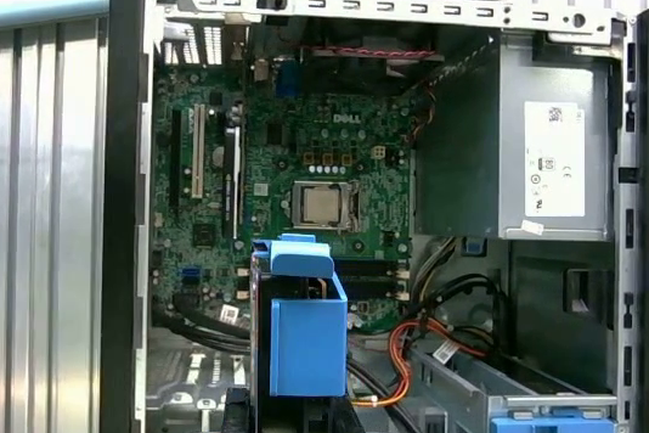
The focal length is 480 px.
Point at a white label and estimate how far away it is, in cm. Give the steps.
Location: (558, 159)
Opposite edges: (554, 102), (554, 215)
Span in pixels = 215 − 102 = 113 px
Real span ≈ 7.8 cm
Depth = focal length × real span / span in pixels = 480 × 7.8 / 113 = 33.1 cm
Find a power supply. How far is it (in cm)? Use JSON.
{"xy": [467, 153], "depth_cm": 36.8}
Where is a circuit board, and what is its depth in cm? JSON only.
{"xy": [237, 201], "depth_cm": 38.3}
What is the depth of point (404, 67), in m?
0.347
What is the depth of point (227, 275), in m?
0.449
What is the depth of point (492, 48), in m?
0.333
